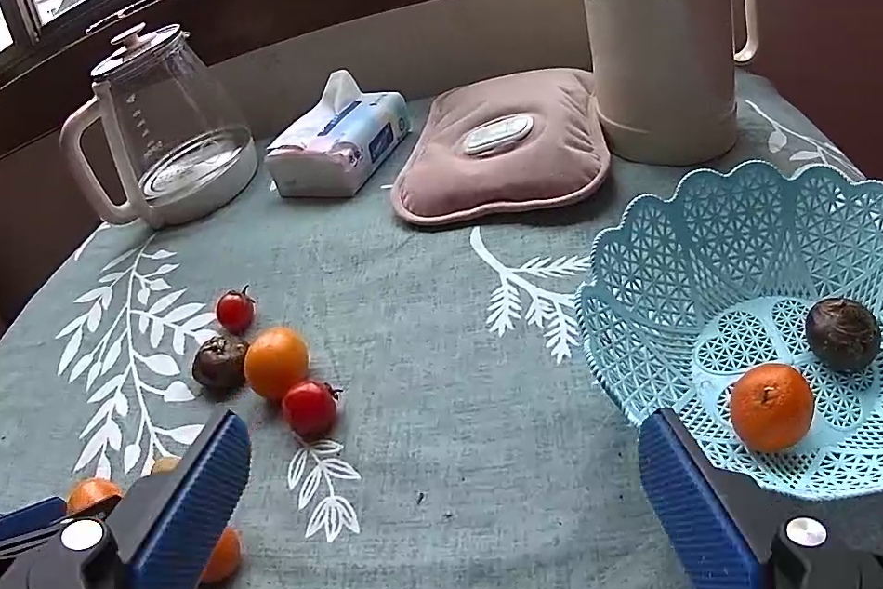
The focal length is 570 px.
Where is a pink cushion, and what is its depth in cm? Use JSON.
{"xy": [561, 161], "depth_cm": 40.1}
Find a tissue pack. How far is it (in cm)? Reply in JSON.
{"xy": [349, 132], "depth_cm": 50.9}
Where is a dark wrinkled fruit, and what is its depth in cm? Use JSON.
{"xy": [840, 325], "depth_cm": 22.8}
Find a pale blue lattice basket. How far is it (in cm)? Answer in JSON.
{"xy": [705, 279], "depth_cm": 30.3}
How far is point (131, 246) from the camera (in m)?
0.554
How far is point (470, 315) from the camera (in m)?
0.346
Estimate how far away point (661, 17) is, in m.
0.369
